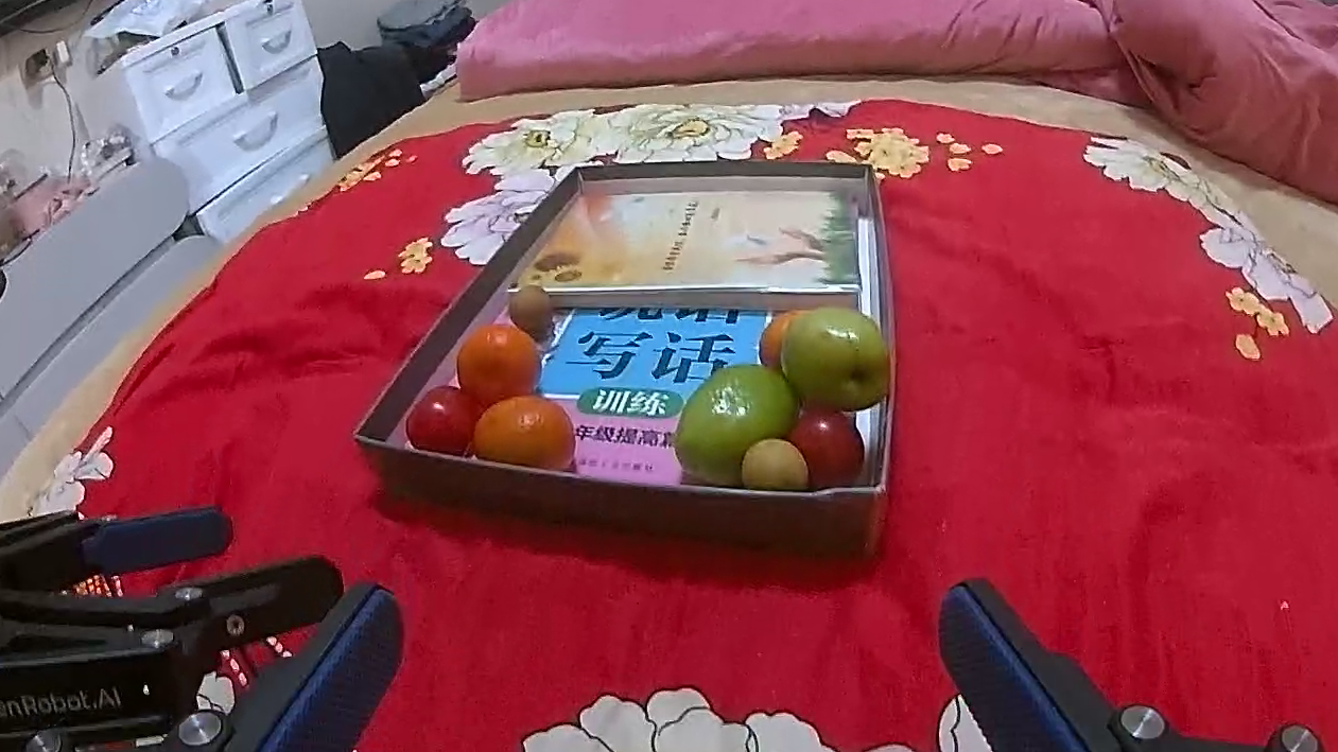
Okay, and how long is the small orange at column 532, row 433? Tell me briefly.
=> Probably 4.1 centimetres.
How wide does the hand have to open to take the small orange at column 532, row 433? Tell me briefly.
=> 2.9 centimetres or so.
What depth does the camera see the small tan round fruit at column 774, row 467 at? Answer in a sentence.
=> It's roughly 22.2 centimetres from the lens.
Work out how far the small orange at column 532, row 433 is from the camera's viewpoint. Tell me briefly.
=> Maybe 25.3 centimetres.
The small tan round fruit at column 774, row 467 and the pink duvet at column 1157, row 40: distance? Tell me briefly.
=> approx 63.4 centimetres
